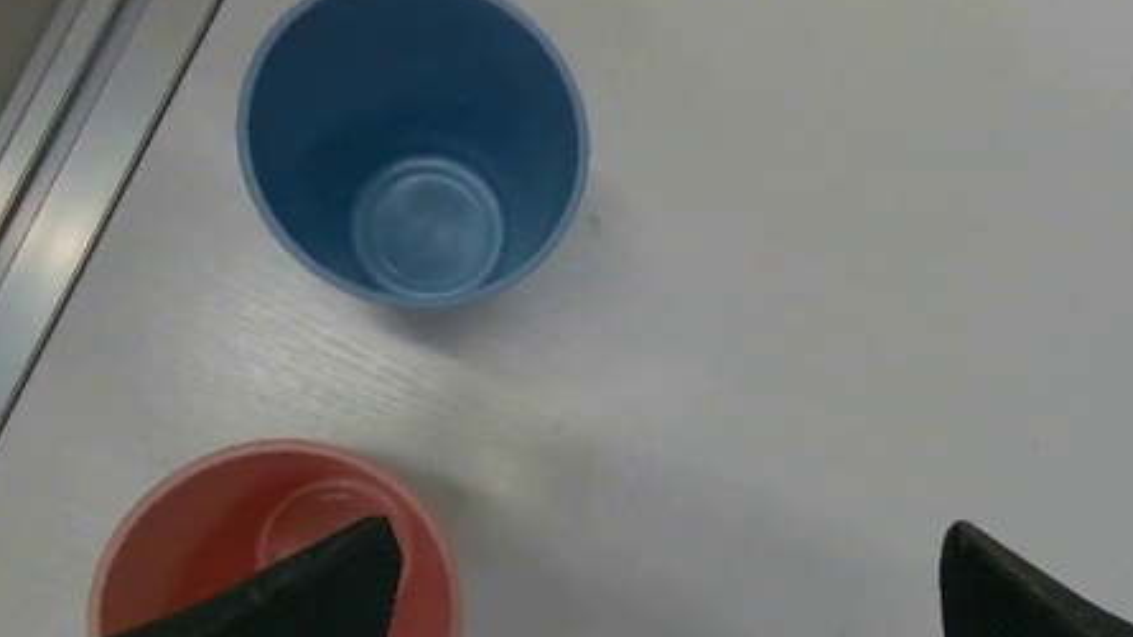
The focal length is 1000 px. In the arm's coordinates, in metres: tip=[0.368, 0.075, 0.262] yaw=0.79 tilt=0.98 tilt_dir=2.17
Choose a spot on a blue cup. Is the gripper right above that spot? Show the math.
Blue cup: pixel (411, 110)
Spot straight below the gripper: (516, 508)
Gap right in the picture ≈ -0.043 m
Gap up in the picture ≈ 0.135 m
Picture right, in the arm's axes = (cos(yaw), sin(yaw)) = (cos(0.79), sin(0.79)) = (0.704, 0.710)
Picture up, in the arm's axes = (-sin(yaw), cos(yaw)) = (-0.710, 0.704)
Move = gap right × picture right + gap up × picture up = -0.043 × (0.704, 0.710) + 0.135 × (-0.710, 0.704) = (-0.126, 0.065) m
Goal = tip + move = (0.368, 0.075) + (-0.126, 0.065) = (0.242, 0.140) m
Length of the move = √((-0.126)² + 0.065²) = 0.142 m
Lined up (within 0.02 m)? 0.142 ≥ 0.02, so no
